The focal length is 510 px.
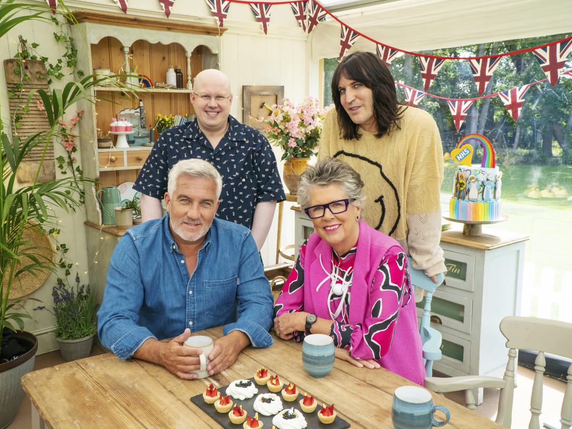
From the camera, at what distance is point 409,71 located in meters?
3.86

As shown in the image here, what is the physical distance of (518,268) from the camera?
9.90ft

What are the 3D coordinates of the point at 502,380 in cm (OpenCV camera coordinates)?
(62, 48, 147)

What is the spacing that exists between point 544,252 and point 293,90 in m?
2.52

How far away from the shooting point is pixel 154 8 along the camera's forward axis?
3.68 m

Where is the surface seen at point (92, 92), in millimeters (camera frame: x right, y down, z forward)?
(-1247, -783, 3266)

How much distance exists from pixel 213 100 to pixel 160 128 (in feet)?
5.30

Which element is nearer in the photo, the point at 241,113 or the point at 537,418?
the point at 537,418

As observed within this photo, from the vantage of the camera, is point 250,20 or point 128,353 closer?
point 128,353

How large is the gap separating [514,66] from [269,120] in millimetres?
1620

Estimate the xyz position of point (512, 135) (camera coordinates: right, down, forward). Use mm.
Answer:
(1477, -515, 3318)

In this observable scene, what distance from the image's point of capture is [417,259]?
1.96 metres

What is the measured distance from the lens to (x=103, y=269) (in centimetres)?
352

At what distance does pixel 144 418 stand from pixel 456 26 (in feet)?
10.3

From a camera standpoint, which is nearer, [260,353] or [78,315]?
[260,353]

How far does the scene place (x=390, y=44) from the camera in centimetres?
379

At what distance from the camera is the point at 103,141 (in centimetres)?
337

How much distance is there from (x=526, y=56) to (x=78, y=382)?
121 inches

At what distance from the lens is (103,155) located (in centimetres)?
340

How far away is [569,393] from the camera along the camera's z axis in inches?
55.4

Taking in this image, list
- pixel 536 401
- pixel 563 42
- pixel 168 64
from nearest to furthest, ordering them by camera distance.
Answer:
pixel 536 401 → pixel 563 42 → pixel 168 64

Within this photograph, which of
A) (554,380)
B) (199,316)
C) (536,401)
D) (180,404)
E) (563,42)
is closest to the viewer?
(180,404)

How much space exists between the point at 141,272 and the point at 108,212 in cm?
189
